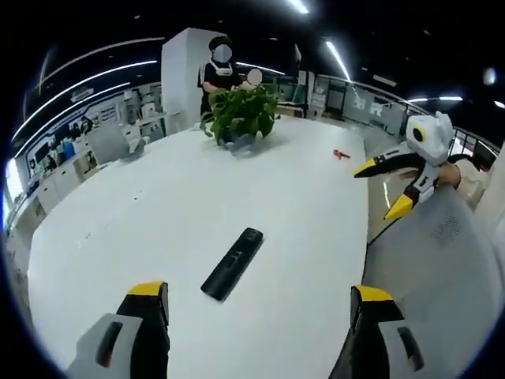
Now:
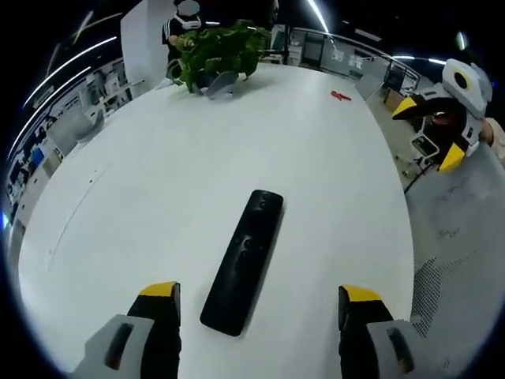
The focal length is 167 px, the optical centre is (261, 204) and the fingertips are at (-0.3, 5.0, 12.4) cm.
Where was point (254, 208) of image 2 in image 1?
[245, 238]
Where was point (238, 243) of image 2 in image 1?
[232, 255]
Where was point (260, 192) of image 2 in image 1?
[250, 229]
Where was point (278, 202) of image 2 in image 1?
[260, 236]
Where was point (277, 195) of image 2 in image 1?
[260, 232]
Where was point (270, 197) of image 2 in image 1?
[255, 232]
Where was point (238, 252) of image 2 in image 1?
[231, 259]
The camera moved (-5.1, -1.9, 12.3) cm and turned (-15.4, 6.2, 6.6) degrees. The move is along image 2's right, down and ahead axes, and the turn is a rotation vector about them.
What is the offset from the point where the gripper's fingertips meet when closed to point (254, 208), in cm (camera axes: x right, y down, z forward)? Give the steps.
Match in image 1: (245, 238)
Lens distortion: small
With the camera's turn undone = (245, 238) rotated by (15.4, -6.2, -6.6) degrees = (228, 196)
Shift in x = 228 - 254 = -26 px
Pixels from centre = 228 - 261 = -33 px
Depth = (focal length * move right - pixels from centre * move ahead) / shift = (167 * (-5.1) - (-33) * 12.3) / (-26) = (-851.7 - (-405.9)) / (-26) = -445.8 / (-26) = 17.1 cm
Right of the camera = (x - centre x) * depth / focal length = (254 - 261) * 17.1 / 167 = -0.7 cm
Down from the camera = (y - centre y) * depth / focal length = (208 - 204) * 17.1 / 167 = 0.4 cm
From the fingertips = (right, down, depth) - fingertips = (-0.7, 0.4, 17.1) - (-0.3, 5.0, 12.4) = (-0.4, -4.6, 4.7) cm
Would closing now pinch that exact spot? no
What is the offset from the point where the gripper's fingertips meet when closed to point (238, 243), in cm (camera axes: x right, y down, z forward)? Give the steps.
Match in image 1: (232, 255)
Lens distortion: too large to triangulate
Depth by eye ~ 15.0 cm
Right of the camera ~ -2.1 cm
Down from the camera ~ 3.7 cm
From the fingertips = (right, down, depth) - fingertips = (-2.1, 3.7, 15.0) - (-0.3, 5.0, 12.4) = (-1.8, -1.3, 2.6) cm
Would closing now pinch that exact spot? no
